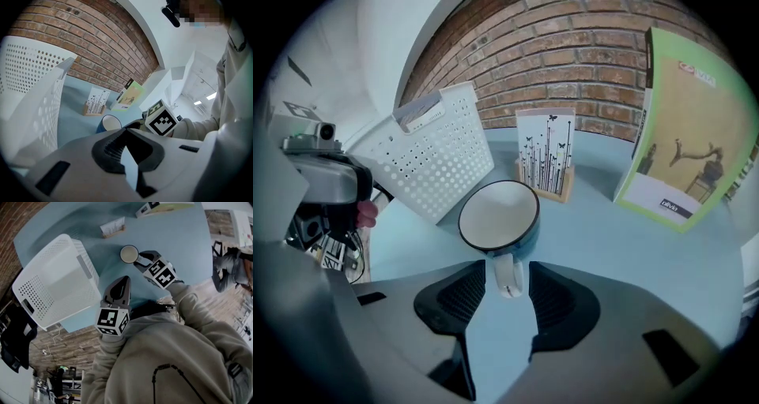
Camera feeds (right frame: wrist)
The vector from the card stand at x=546, y=153 to the spot at x=578, y=123 has a length of 35.9 centimeters.
Given the spot at x=537, y=182 and the card stand at x=546, y=153, the farther one from the lens is the spot at x=537, y=182.
In this image, the depth of the spot at x=587, y=138 is roughly 33.1 centimeters.
The camera depth at the spot at x=583, y=224 is 16.7 centimeters.
The spot at x=412, y=129 has a depth from the camera of 13.9 centimeters.
Depth-wise, of the spot at x=521, y=145 and the spot at x=578, y=123, the nearer is the spot at x=521, y=145.
The spot at x=488, y=270 and the spot at x=583, y=224 are 16.3 centimeters apart.
From the viewpoint of this photo, the spot at x=488, y=270 is 16.1 centimeters away.
